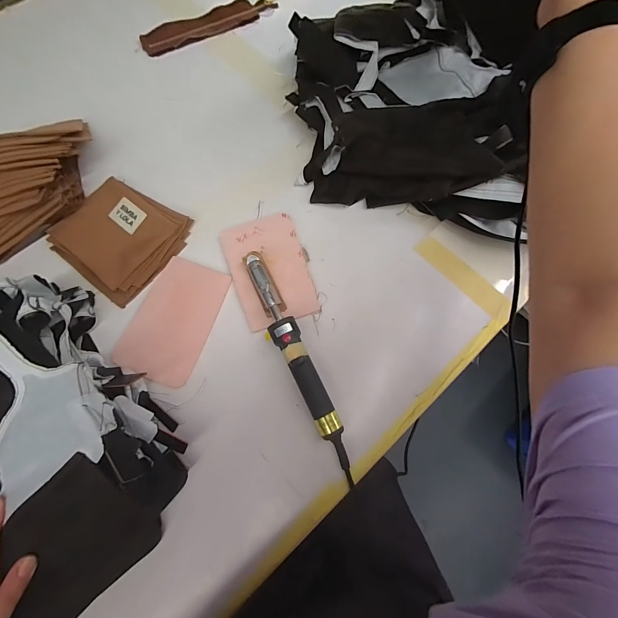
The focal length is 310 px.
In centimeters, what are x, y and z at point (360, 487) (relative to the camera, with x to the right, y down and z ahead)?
(9.8, 33.7, 57.7)

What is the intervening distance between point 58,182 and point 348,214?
452mm

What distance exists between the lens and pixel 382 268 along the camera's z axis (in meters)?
0.469

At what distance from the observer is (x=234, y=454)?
390 mm

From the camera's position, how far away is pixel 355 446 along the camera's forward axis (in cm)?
39.2

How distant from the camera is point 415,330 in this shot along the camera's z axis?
0.436 meters

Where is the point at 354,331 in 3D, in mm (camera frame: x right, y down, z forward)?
(67, 33, 444)

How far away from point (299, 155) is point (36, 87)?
2.819 ft

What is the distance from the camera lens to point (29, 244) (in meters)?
0.481

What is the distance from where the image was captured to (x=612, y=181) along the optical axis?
20.2 centimetres

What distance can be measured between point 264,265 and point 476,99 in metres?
0.428

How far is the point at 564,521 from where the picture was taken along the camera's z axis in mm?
164

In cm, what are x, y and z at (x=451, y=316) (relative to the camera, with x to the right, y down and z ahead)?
(20.5, 1.0, 43.9)

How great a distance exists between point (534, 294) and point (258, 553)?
0.400 meters

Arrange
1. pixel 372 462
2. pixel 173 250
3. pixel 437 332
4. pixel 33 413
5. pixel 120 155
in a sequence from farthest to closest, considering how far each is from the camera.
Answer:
pixel 120 155
pixel 173 250
pixel 437 332
pixel 372 462
pixel 33 413

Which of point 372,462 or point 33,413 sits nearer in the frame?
point 33,413

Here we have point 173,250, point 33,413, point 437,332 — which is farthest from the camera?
point 173,250

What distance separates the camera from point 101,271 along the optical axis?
0.463 m

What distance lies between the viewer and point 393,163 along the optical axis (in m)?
0.439

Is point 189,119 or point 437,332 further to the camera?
point 189,119

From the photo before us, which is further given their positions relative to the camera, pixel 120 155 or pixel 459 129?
pixel 120 155

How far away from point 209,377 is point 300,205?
30.8 cm

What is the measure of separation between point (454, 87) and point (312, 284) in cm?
39.5
